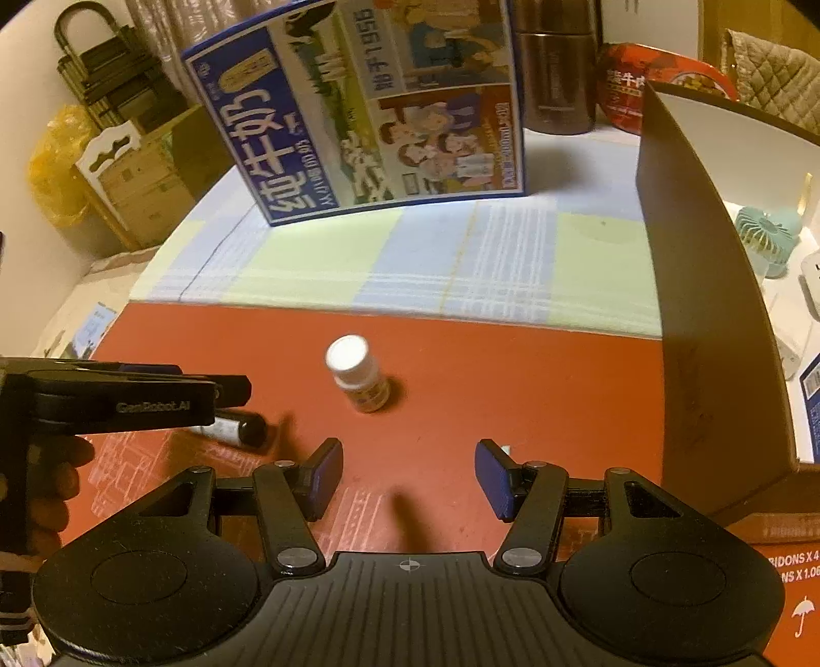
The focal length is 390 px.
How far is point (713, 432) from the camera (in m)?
0.118
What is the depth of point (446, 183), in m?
0.332
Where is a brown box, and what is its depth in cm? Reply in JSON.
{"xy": [730, 452], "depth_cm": 9.9}
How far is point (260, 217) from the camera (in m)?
0.416
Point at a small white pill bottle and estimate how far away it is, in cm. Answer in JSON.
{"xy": [348, 357], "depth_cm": 20.8}
